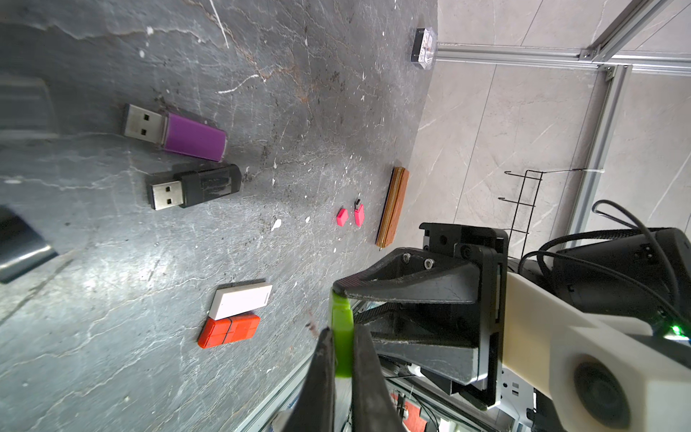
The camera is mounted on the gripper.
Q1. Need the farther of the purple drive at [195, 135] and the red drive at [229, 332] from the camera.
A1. the red drive

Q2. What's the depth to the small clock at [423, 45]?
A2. 0.480 m

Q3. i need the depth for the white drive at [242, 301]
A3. 0.185 m

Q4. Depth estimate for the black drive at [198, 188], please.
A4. 0.129 m

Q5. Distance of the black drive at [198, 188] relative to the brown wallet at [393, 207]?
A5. 0.503 m

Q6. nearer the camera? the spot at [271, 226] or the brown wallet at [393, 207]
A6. the spot at [271, 226]

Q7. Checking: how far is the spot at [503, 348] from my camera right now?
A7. 0.145 m

